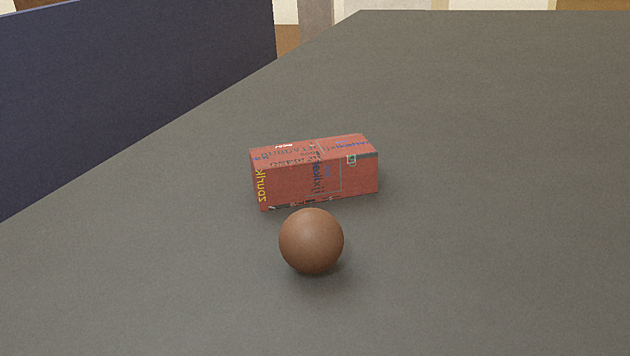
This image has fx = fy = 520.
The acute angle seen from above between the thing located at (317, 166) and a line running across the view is 13 degrees.
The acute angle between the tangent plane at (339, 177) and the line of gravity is 0 degrees.
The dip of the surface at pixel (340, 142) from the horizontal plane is 0 degrees.
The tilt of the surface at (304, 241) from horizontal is 59 degrees.
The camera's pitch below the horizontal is 27 degrees.
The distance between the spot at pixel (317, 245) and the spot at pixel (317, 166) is 10.7 centimeters.
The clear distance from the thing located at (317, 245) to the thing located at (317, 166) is 6.3 centimeters.
